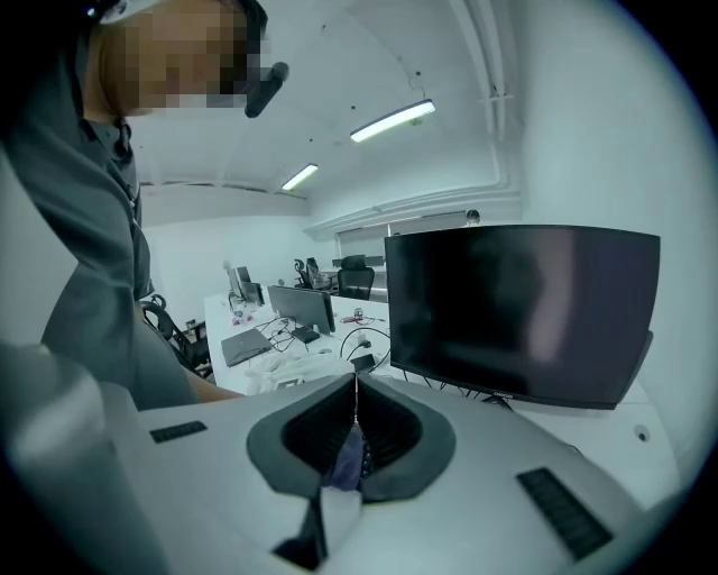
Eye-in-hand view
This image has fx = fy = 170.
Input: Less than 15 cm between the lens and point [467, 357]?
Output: no
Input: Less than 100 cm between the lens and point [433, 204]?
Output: no
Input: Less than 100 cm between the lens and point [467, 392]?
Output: yes
